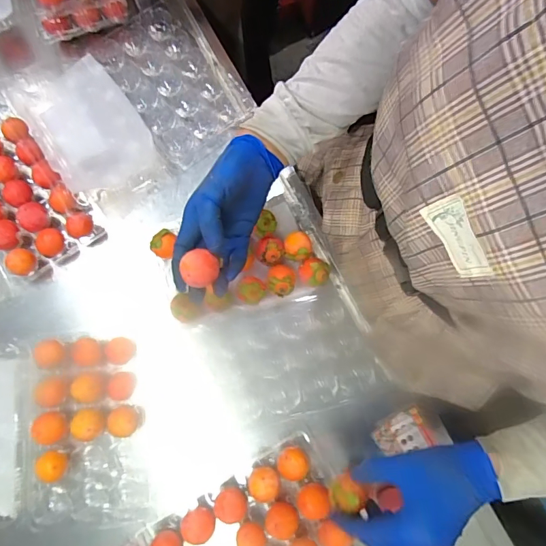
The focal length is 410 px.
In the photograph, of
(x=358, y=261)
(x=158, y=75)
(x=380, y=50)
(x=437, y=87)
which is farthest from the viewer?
(x=158, y=75)

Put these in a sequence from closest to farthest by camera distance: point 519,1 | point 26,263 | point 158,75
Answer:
point 519,1
point 26,263
point 158,75

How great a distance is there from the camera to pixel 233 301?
0.537m

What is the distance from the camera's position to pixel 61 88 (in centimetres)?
56.2

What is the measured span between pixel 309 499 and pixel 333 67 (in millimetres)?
472

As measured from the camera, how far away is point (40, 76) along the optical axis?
55.4cm

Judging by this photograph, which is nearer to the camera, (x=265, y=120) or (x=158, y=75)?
(x=265, y=120)

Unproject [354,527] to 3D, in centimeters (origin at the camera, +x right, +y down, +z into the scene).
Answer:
(7.6, 24.3, 39.7)

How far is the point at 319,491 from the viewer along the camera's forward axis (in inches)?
19.23

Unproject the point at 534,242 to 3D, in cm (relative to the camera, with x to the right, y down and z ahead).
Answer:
(13.7, -1.6, 22.3)

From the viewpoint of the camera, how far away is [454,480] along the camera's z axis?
1.273 ft

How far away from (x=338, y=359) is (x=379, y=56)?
328 millimetres

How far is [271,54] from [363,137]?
107.0 centimetres

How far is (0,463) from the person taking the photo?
49.9 centimetres

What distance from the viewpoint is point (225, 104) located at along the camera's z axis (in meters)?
0.598

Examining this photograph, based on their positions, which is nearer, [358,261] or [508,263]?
[508,263]

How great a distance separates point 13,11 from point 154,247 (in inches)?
14.63

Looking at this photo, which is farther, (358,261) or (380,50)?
(358,261)

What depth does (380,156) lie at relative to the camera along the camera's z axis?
32.7 centimetres

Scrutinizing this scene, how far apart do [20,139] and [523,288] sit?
0.591 meters

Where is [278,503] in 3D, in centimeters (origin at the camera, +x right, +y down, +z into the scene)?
(0.4, 27.1, 48.3)

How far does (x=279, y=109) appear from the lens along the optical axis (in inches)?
16.37

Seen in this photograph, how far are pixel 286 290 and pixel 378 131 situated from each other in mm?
262
